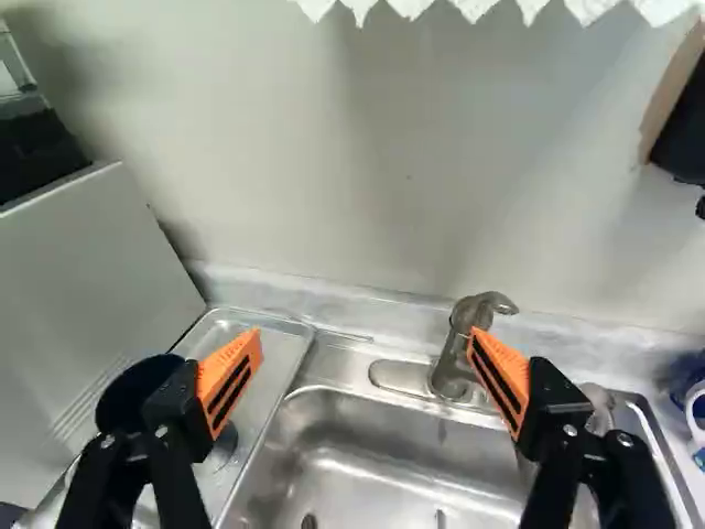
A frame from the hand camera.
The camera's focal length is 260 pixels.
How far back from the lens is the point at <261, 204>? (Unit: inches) 16.7 in.
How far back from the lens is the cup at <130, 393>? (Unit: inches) 11.2 in.
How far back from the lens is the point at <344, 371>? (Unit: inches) 18.1 in.
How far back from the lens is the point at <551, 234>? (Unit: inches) 13.5 in.
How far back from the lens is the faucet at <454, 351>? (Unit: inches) 13.5 in.
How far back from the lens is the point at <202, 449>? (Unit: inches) 4.7 in.
